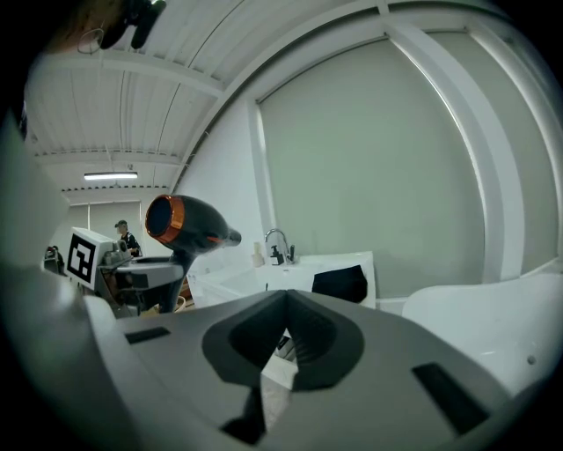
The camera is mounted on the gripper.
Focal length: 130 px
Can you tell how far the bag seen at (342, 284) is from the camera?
About 17.1 inches from the camera.
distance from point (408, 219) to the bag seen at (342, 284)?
Looks like 24.3 inches.
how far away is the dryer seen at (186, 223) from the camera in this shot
The camera is 5.6 inches from the dryer seen at (186, 223).
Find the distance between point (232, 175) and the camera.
Depth: 52.7 inches.
